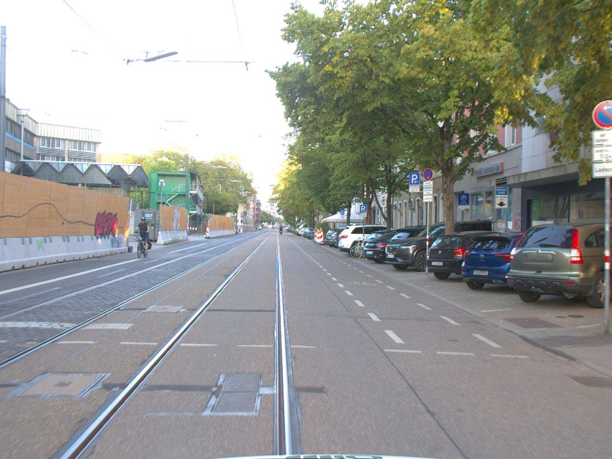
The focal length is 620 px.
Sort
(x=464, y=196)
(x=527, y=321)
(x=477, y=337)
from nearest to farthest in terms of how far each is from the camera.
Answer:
(x=477, y=337)
(x=527, y=321)
(x=464, y=196)

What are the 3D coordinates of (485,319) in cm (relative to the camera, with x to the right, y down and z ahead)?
(335, 160, 1155)

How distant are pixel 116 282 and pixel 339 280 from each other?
21.0ft

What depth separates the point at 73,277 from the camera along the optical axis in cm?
1735

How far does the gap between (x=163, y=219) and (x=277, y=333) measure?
42684 mm

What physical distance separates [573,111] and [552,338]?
4.99m

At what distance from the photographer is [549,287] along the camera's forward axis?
12468 millimetres

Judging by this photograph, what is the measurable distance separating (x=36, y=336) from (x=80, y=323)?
1.25 m

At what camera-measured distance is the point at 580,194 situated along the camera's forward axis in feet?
74.1

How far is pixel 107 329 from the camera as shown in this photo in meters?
9.08

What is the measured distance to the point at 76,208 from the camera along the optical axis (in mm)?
26570

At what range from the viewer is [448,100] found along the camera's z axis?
67.6 ft

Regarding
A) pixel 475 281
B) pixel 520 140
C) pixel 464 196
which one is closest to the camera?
pixel 475 281

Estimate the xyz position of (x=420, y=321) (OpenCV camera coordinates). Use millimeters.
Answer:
(2053, 1562, 11077)

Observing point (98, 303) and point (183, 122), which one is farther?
point (183, 122)

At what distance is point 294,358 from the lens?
7.31 m

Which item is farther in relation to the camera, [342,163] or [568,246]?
[342,163]

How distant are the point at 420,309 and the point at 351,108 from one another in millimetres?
9930

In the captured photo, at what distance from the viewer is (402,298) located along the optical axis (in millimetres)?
14484

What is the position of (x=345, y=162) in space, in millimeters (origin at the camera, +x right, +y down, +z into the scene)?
(2194, -3566, 34667)

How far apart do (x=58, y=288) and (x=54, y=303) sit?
2834 millimetres

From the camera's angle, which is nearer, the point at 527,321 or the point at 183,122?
the point at 527,321

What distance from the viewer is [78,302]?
39.3 feet
